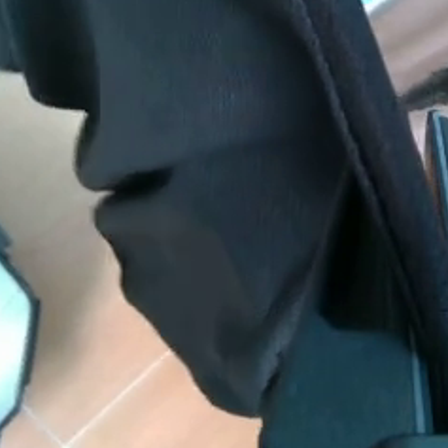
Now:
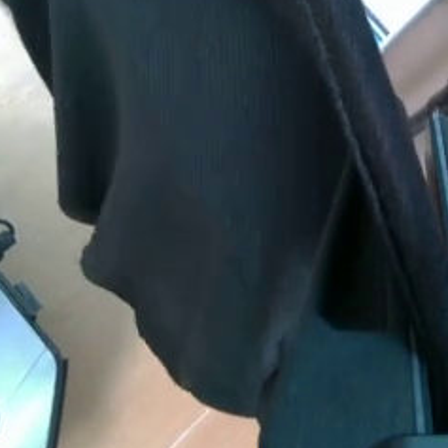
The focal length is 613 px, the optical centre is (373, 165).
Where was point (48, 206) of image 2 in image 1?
[22, 145]
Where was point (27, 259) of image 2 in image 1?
out of view
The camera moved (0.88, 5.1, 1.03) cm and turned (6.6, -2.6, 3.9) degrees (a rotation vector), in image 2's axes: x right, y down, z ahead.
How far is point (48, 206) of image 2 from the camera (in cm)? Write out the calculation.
Same point in image 1: (22, 145)
Lens distortion: too large to triangulate
Estimated depth ≈ 106.3 cm
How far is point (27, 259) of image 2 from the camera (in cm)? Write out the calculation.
Same point in image 1: out of view, so can't triangulate
Estimated depth ≈ 103.2 cm
